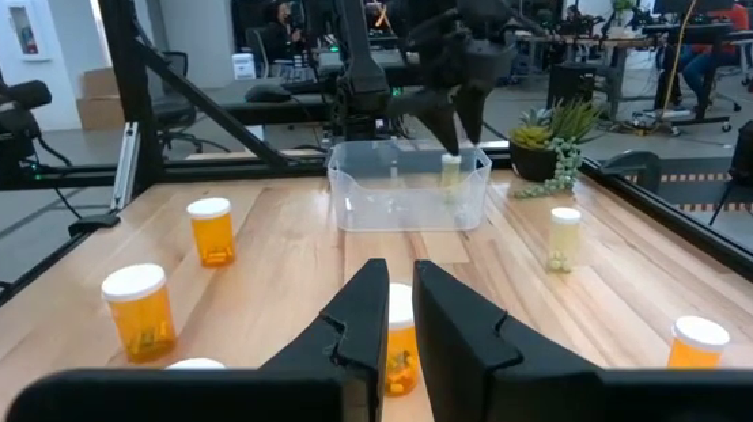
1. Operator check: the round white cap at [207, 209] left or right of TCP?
Left, that's it.
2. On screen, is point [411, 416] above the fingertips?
No.
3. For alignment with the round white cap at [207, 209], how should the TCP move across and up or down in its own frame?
It's 17.4 centimetres left and 11.5 centimetres down.
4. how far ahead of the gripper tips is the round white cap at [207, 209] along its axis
33.7 centimetres in the pointing direction.
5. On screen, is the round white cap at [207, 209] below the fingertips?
No.
